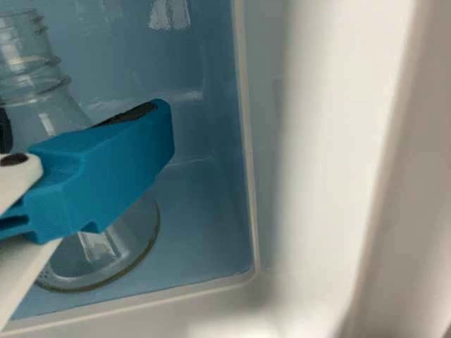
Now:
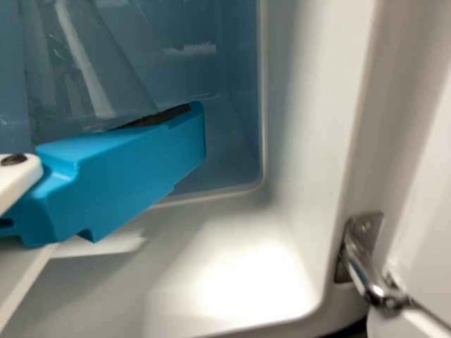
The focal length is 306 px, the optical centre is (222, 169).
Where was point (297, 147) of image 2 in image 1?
[287, 280]
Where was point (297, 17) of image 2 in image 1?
[279, 168]
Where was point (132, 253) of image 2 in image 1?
out of view
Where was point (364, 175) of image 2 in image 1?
out of view
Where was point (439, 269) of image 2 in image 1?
out of view
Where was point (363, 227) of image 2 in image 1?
out of view
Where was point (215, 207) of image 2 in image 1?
[205, 305]
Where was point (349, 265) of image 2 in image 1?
out of view
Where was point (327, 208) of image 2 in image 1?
out of view
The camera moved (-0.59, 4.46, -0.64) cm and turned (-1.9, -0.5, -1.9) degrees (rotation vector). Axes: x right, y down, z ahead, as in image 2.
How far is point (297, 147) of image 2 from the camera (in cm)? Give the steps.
In image 1: (287, 280)
Lens distortion: small
Without the rotation = (287, 280) rotated by (1.9, 0.5, 1.9) degrees = (286, 271)
Disparity in y = 271 - 147 = 124 px
Pixels from centre = 271 - 169 = 102 px
Depth = (focal length * move down - pixels from centre * move ahead) / disparity = (306 * 4.46 - 102 * (-0.64)) / 124 = (1364.76 - (-65.28)) / 124 = 1430.04 / 124 = 11.5 cm
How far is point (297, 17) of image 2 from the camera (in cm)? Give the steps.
In image 1: (279, 168)
Lens distortion: small
Without the rotation = (279, 168) rotated by (1.9, 0.5, 1.9) degrees = (282, 160)
Disparity in y = 160 - 17 = 143 px
Pixels from centre = 160 - 169 = -9 px
Depth = (focal length * move down - pixels from centre * move ahead) / disparity = (306 * 4.46 - (-9) * (-0.64)) / 143 = (1364.76 - 5.76) / 143 = 1359 / 143 = 9.5 cm
